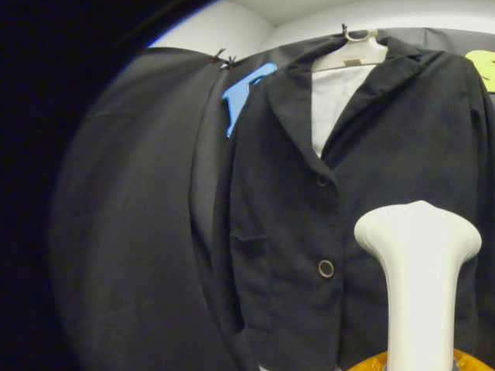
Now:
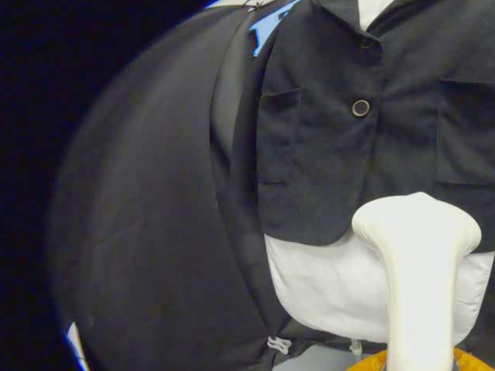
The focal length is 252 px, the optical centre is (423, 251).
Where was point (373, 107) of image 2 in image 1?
[337, 269]
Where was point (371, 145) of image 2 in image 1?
[340, 308]
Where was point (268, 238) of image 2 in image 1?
[263, 369]
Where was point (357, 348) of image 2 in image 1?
out of view
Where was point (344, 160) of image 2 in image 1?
[319, 317]
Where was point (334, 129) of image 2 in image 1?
[305, 287]
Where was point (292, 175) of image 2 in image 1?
[275, 324]
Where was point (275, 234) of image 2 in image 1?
[267, 367]
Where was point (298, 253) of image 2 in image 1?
out of view
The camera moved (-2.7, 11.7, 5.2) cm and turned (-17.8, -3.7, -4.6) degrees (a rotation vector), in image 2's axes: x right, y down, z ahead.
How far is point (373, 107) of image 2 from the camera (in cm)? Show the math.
Same point in image 1: (337, 269)
Lens distortion: too large to triangulate
Estimated depth ≈ 24.9 cm
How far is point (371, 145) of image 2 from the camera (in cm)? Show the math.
Same point in image 1: (340, 308)
Lens distortion: too large to triangulate
Estimated depth ≈ 27.1 cm
